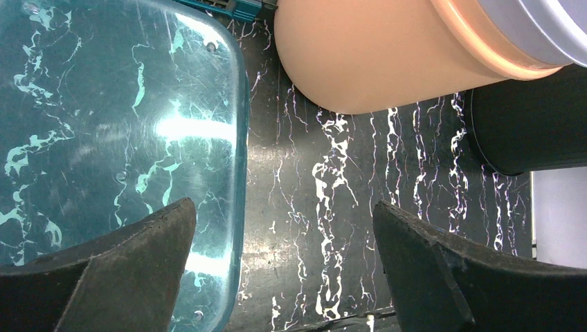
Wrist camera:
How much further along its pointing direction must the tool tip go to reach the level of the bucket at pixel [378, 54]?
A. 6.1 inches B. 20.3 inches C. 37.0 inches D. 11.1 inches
A
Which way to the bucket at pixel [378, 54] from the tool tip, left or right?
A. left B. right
B
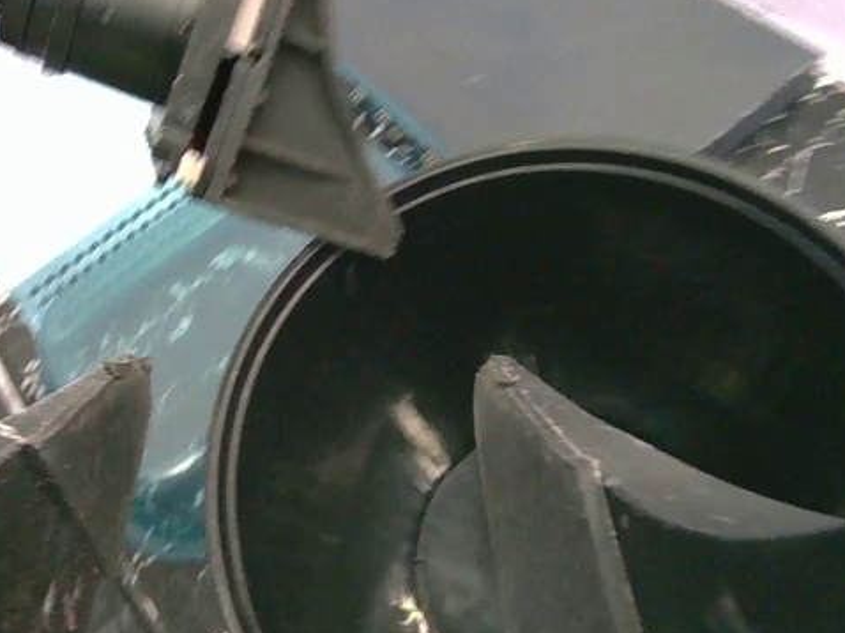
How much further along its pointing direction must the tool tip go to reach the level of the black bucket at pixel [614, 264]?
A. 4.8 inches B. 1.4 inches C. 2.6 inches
A
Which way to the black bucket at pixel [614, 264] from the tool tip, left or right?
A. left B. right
B
